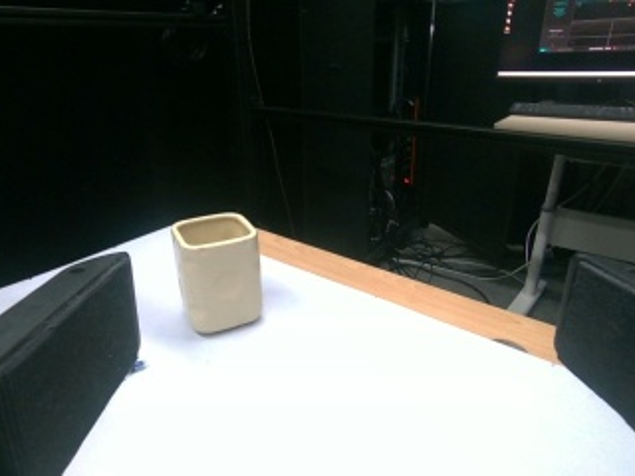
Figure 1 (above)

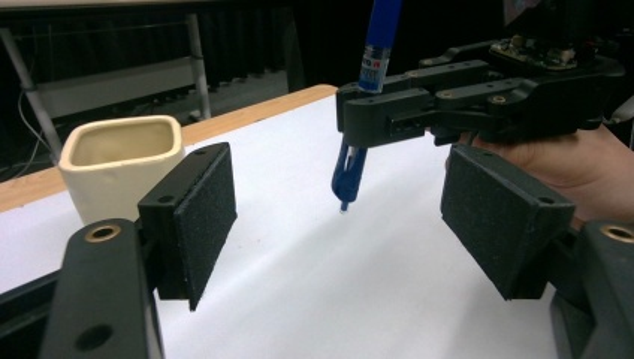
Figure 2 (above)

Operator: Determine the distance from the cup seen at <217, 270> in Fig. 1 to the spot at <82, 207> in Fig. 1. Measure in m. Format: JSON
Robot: {"estimate_m": 1.06}
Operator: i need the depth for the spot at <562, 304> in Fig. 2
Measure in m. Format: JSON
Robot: {"estimate_m": 0.07}
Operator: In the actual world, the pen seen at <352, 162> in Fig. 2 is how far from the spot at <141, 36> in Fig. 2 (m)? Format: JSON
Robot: {"estimate_m": 2.12}
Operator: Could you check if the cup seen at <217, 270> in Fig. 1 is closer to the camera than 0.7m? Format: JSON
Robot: {"estimate": true}
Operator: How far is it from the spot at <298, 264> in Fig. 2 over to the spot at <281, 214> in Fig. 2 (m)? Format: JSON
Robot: {"estimate_m": 0.07}
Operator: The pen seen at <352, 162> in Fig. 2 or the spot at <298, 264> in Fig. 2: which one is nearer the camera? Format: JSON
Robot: {"estimate": "pen seen at <352, 162> in Fig. 2"}
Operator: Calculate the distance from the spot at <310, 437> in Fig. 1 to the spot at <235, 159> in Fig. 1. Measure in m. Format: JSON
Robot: {"estimate_m": 1.44}
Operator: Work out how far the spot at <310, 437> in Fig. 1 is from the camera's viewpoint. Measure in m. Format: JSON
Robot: {"estimate_m": 0.34}
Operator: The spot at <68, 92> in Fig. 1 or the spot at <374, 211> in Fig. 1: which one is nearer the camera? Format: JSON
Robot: {"estimate": "spot at <68, 92> in Fig. 1"}
